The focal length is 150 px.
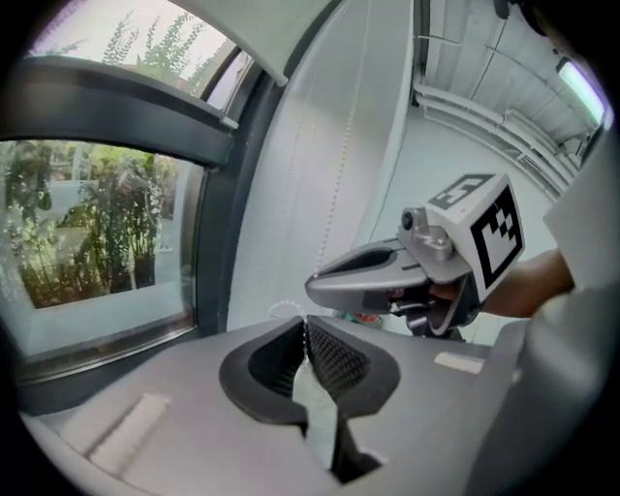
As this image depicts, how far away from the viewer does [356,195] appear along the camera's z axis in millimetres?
192

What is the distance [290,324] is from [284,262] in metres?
0.174

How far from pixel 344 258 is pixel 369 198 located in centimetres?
9.2

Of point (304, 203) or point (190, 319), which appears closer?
point (304, 203)

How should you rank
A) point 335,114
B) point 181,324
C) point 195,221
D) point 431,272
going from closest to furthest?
point 431,272 → point 335,114 → point 195,221 → point 181,324

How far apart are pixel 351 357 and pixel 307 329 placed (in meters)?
0.042

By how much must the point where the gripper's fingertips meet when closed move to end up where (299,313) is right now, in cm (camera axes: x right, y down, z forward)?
(-2.0, 7.2, 14.7)

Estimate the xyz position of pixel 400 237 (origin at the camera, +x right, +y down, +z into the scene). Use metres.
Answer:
(0.096, -0.008, 0.134)

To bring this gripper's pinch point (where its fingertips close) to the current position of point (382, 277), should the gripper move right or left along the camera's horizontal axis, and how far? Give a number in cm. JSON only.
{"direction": "right", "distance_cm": 4.9}

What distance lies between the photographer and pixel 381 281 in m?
0.099

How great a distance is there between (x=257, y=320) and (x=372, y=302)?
30.0 centimetres

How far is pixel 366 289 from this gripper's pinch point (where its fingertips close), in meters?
0.043

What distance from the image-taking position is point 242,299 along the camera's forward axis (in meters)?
0.330

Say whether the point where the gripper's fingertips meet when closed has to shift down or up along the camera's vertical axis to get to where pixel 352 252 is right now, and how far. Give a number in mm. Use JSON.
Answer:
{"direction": "up", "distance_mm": 45}

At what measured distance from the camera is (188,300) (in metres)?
0.421

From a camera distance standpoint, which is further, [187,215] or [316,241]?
[187,215]

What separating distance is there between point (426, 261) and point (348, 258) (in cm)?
8.0

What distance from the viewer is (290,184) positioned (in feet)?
0.792

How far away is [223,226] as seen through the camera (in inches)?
11.27

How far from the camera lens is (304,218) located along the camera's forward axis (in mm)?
236

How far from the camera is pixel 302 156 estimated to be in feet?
0.737

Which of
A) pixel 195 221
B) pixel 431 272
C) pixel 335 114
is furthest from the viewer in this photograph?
pixel 195 221

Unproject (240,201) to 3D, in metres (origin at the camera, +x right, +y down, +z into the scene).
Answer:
(-0.132, -0.090, 0.275)

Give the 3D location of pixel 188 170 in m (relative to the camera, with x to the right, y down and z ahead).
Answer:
(-0.313, -0.202, 0.302)

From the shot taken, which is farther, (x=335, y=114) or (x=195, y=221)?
(x=195, y=221)

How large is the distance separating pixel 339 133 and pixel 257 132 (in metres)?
0.156

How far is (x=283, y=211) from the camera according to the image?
25.3cm
